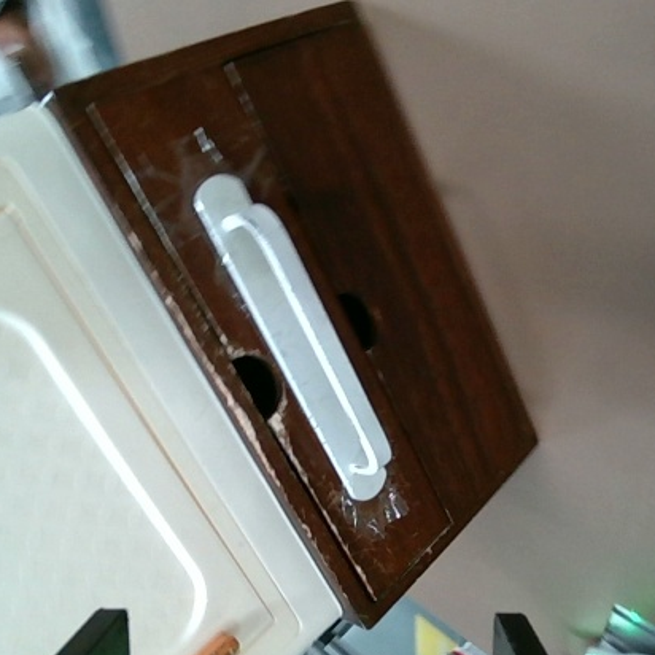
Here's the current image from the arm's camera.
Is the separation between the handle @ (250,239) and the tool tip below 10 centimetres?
no
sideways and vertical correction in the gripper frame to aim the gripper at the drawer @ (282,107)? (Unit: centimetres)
left: 2.8 centimetres, up: 18.2 centimetres
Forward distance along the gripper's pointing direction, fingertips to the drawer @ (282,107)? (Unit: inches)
about 9.0 inches
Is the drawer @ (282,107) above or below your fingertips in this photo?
above
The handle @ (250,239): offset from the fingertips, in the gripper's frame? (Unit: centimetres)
left: 4.3 centimetres, up: 10.5 centimetres, forward: 19.6 centimetres
